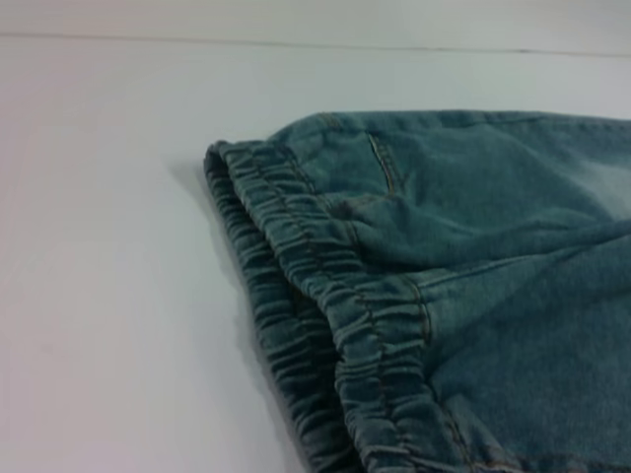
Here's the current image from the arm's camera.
distance camera to the point at 181,247: 29 centimeters
camera range to the point at 294,116: 38 centimeters
the point at 281,44 to the point at 181,247 straight line: 23 centimeters
est. distance the point at 481,48 to the point at 385,61: 13 centimeters
the point at 281,44 distance to camera: 46 centimeters
camera-nearest of the point at 481,48 and the point at 244,34: The point at 244,34
the point at 385,61 depth value: 48 centimeters
measured distance the point at 244,34 to the point at 294,116: 11 centimeters
